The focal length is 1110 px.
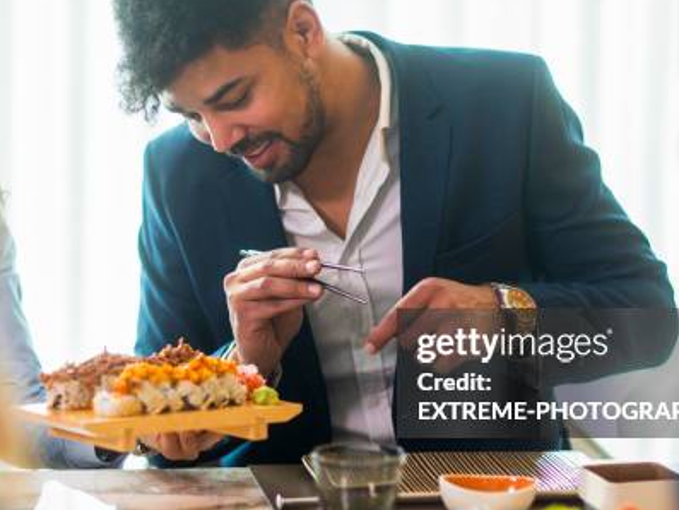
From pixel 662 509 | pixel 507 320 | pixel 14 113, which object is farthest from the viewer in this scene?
pixel 14 113

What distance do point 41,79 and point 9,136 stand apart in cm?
16

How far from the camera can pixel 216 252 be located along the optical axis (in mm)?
2060

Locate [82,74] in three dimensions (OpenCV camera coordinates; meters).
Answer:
(-0.65, -0.45, 2.77)

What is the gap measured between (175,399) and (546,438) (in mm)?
802

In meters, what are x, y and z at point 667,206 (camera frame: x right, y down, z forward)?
(0.94, -0.14, 3.22)

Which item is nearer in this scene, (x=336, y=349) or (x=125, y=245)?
(x=336, y=349)

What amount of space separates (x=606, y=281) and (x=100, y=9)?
150 centimetres

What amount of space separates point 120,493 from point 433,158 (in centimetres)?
88

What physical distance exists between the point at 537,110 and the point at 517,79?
75 millimetres

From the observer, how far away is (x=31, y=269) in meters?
2.80

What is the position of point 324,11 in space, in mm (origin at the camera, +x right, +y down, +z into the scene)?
(-41, -640, 2909)

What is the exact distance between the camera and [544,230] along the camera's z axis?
6.73 feet

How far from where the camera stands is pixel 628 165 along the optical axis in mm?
3174

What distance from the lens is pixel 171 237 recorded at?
2102 millimetres

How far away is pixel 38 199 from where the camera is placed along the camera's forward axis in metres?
2.79

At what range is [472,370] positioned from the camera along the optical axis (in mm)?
2046

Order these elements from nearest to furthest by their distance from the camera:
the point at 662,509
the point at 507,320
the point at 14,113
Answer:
the point at 662,509 → the point at 507,320 → the point at 14,113

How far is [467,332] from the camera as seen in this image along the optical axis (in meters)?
1.78

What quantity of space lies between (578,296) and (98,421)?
2.82 ft

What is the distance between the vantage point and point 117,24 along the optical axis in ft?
6.28

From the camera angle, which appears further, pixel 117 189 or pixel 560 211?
pixel 117 189

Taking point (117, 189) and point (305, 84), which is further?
point (117, 189)
